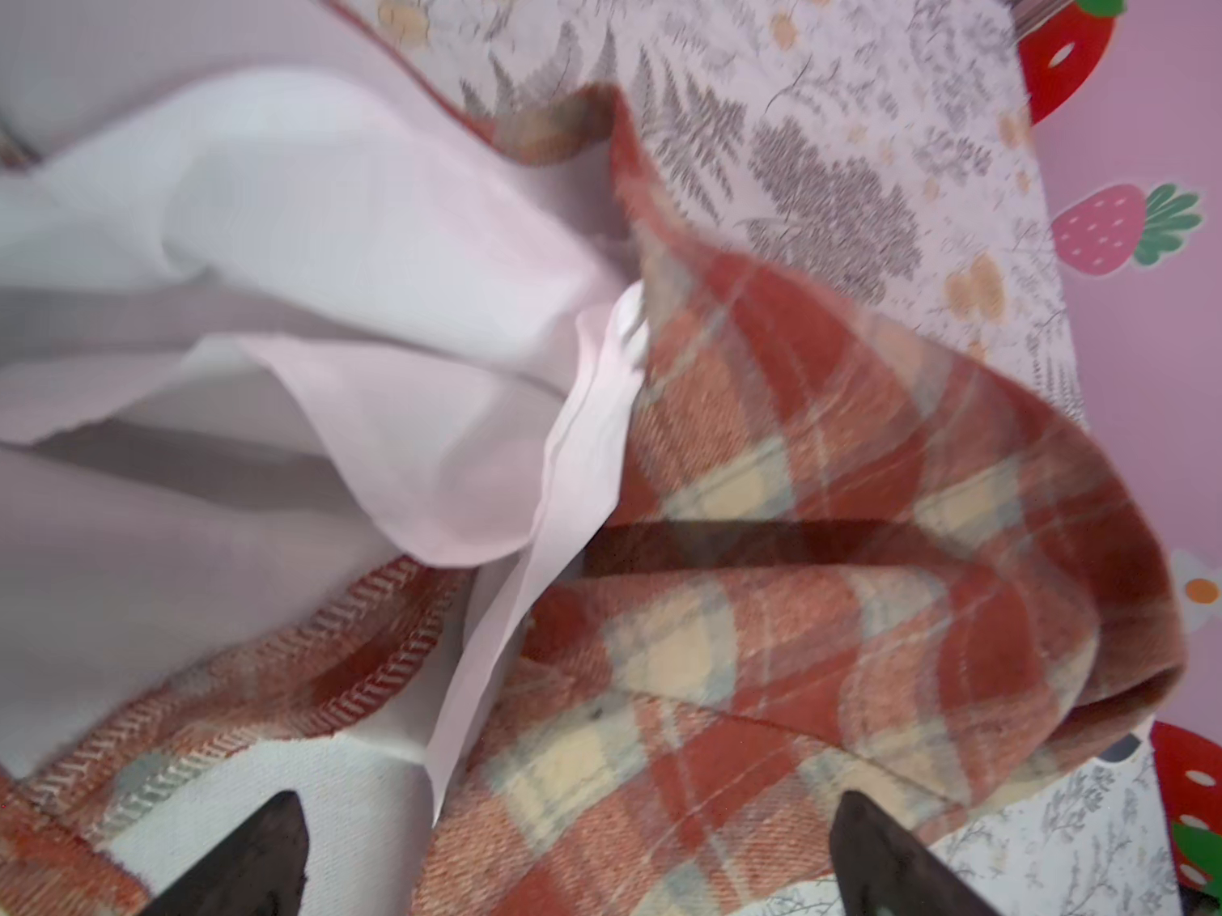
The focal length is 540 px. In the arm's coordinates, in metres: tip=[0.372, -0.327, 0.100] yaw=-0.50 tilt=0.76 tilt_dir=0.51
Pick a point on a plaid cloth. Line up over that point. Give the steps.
Plaid cloth: pixel (867, 601)
Where the gripper would land: (485, 760)
Error right in the picture ≈ 0.124 m
Error up in the picture ≈ 0.035 m
Picture right, in the arm's axes = (cos(yaw), sin(yaw)) = (cos(-0.50), sin(-0.50)) = (0.878, -0.479)
Picture up, in the arm's axes = (-sin(yaw), cos(yaw)) = (0.479, 0.878)
Move = error right * picture right + error up * picture up = 0.124 * (0.878, -0.479) + 0.035 * (0.479, 0.878) = (0.126, -0.029) m
New position = tip + move = (0.372, -0.327) + (0.126, -0.029) = (0.498, -0.356) m
Distance to move = sqrt(0.126^2 + (-0.029)^2) = 0.129 m
Already lined up (within 0.02 m)? 0.129 >= 0.02, so no
